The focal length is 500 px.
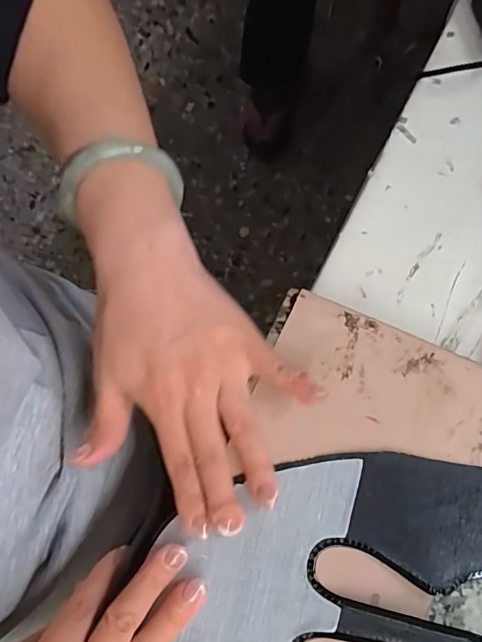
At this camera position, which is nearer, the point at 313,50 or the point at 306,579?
the point at 306,579

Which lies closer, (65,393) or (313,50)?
(65,393)

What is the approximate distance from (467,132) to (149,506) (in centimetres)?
36.8

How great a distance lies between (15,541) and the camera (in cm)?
29.1

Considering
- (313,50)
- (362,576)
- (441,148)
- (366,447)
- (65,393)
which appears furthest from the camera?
(313,50)

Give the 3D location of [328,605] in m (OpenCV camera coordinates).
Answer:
(0.049, 0.161, 0.253)

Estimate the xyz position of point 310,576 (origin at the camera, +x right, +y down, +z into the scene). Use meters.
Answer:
(0.040, 0.147, 0.260)

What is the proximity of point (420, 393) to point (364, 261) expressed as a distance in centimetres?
10.6

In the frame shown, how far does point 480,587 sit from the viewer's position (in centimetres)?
25.2

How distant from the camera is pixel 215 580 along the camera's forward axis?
26.5cm

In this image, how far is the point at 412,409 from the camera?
0.293 meters

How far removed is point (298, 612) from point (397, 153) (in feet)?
1.065

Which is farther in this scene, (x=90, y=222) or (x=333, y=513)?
(x=90, y=222)

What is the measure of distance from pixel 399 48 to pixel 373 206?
3.710 feet

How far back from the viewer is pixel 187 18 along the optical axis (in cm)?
141.7

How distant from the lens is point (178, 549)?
0.263 metres

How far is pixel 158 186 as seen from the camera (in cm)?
30.7

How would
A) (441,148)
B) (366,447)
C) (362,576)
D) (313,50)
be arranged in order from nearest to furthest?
(362,576) < (366,447) < (441,148) < (313,50)

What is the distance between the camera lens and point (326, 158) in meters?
1.241

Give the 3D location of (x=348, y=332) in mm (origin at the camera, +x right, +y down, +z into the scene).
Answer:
(69, 9, 313)

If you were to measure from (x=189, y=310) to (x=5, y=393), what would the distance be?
0.102 m

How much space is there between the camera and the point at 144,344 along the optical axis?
0.941 ft

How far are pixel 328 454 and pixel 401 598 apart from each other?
0.094m
